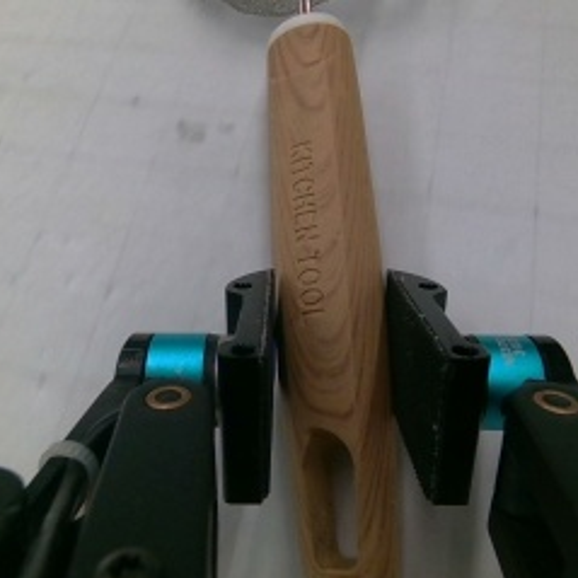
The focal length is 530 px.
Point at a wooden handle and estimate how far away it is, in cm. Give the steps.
Position in the image: (325, 214)
Endpoints: (282, 302), (383, 294)
Size in pixels = √((383 - 282)² + (302 - 294)²) = 101 px
True size ≈ 1.8 cm
Depth = focal length · true size / size in pixels = 530 · 1.8 / 101 = 9.4 cm
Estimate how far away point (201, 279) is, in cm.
12.6
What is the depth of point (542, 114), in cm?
13.2
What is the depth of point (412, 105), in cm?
13.8
